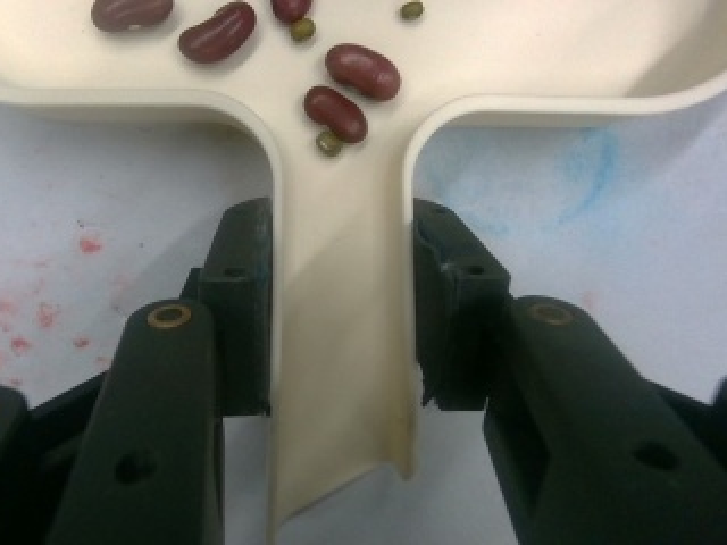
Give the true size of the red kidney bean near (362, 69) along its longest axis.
1.6 cm
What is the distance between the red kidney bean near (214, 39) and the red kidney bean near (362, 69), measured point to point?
3.1 cm
